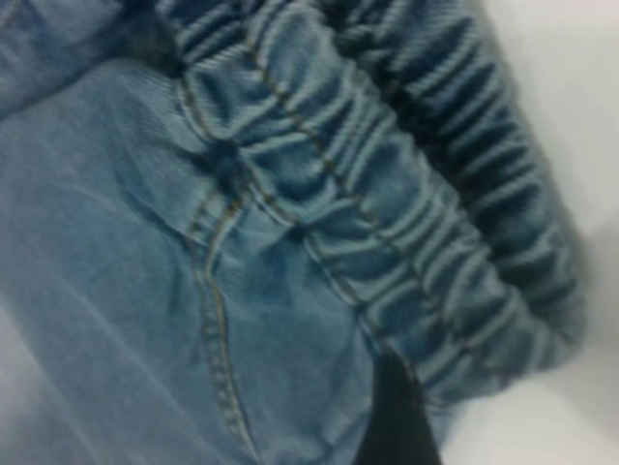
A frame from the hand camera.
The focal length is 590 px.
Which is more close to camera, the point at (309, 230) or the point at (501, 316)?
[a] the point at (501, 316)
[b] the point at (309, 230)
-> a
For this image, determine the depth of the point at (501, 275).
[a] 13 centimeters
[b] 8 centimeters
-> a
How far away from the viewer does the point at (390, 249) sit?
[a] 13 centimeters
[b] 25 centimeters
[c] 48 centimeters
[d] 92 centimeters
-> a
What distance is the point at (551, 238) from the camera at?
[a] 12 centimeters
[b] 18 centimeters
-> a
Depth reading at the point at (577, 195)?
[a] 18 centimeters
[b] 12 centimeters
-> b
